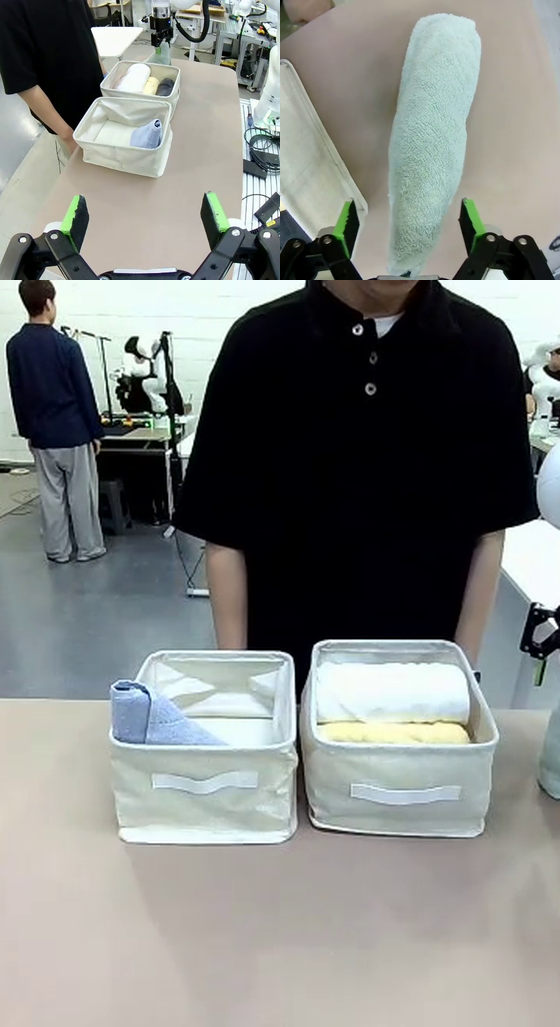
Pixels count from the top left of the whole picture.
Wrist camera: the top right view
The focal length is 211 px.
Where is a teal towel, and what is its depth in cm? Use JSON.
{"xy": [434, 146], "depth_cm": 14.5}
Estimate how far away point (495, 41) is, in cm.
24.1
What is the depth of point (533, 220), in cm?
36.8
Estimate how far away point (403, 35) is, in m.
0.239
